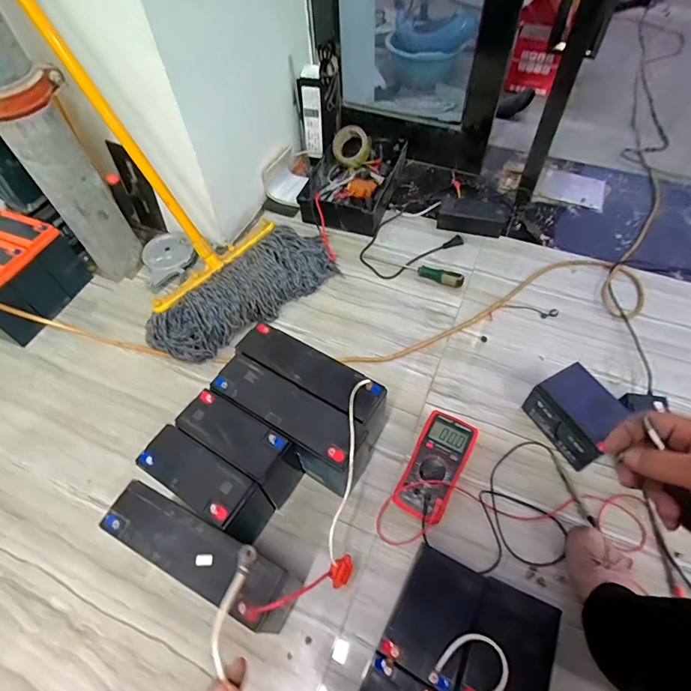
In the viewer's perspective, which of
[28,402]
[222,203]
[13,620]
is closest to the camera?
[13,620]

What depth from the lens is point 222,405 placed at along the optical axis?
0.690 meters

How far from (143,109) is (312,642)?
39.28 inches

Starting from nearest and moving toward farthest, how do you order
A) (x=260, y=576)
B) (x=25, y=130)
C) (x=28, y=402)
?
(x=260, y=576) → (x=25, y=130) → (x=28, y=402)

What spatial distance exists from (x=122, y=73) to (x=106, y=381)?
1.969ft

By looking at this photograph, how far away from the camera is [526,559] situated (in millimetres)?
693

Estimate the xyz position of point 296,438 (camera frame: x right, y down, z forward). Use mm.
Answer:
(-74, 140, 655)

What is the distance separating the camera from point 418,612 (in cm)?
58.4

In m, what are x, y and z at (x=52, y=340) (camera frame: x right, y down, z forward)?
(-0.662, -0.011, 0.980)

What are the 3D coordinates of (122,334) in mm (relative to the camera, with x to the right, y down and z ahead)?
(-508, -25, 989)

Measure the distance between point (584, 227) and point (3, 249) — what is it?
1.311 meters

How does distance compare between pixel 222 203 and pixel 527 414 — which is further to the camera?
pixel 222 203

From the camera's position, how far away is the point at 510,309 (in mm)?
951

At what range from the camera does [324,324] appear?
96.6cm

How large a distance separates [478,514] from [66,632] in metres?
0.673

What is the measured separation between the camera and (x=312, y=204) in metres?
1.098

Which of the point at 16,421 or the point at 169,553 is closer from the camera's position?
the point at 169,553

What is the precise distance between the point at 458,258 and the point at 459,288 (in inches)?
3.48

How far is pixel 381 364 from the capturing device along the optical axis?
35.27 inches

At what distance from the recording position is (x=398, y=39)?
1.833 m

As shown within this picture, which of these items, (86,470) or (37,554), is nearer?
(37,554)

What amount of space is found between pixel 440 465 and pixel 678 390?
510 mm

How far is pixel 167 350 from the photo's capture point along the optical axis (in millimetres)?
927
